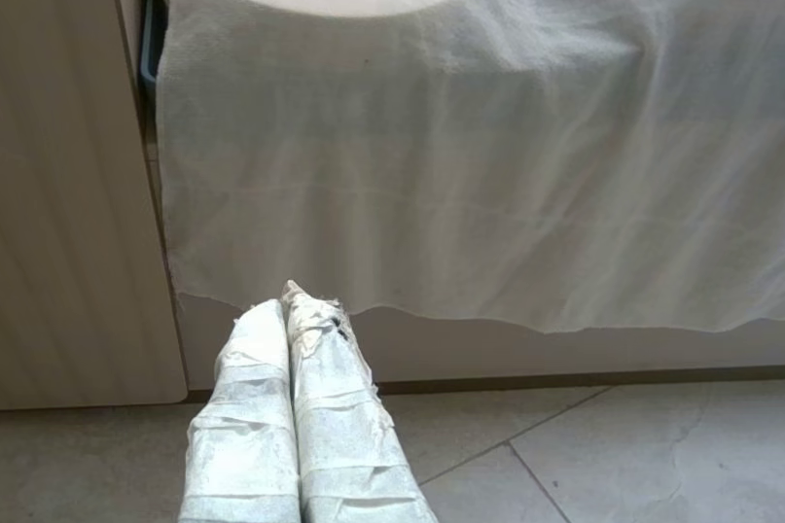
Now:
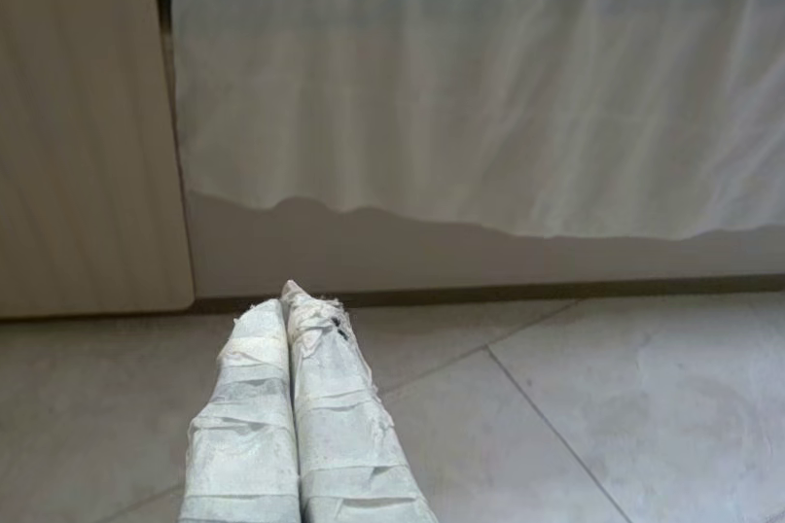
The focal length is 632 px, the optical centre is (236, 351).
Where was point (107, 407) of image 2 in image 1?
[92, 512]
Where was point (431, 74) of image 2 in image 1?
[457, 181]
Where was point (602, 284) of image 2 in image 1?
[635, 372]
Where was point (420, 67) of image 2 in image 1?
[445, 175]
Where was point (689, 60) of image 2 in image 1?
[753, 164]
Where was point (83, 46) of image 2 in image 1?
[52, 158]
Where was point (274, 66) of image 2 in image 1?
[276, 174]
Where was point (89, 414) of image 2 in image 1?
[71, 520]
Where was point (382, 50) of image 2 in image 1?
[402, 157]
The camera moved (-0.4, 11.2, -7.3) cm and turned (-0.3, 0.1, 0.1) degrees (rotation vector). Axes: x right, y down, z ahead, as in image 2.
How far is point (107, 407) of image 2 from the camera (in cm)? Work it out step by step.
In image 1: (92, 512)
Lens distortion: small
Without the rotation = (92, 512) rotated by (0.3, -0.1, -0.1) degrees = (91, 509)
Shift in y = 509 - 407 = 102 px
Pixels from centre = 509 - 351 = 158 px
Depth = (focal length * move down - pixels from centre * move ahead) / shift = (632 * 11.2 - 158 * (-7.3)) / 102 = (7078.4 - (-1153.4)) / 102 = 8231.8 / 102 = 80.7 cm
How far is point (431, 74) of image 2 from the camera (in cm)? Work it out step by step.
In image 1: (457, 181)
Lens distortion: small
Without the rotation = (457, 181) rotated by (0.3, -0.1, -0.1) degrees = (456, 177)
Shift in y = 177 - 74 = 103 px
Pixels from centre = 177 - 351 = -174 px
Depth = (focal length * move down - pixels from centre * move ahead) / shift = (632 * 11.2 - (-174) * (-7.3)) / 103 = (7078.4 - 1270.2) / 103 = 5808.2 / 103 = 56.4 cm
